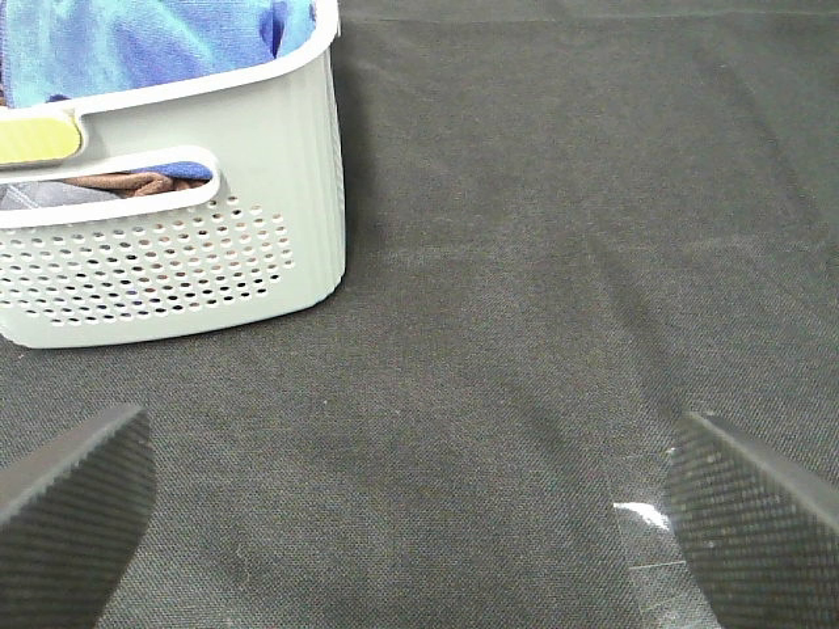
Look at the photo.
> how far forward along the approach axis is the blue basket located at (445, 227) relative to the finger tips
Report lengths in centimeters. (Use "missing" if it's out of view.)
missing
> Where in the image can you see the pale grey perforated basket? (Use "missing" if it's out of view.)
(197, 264)
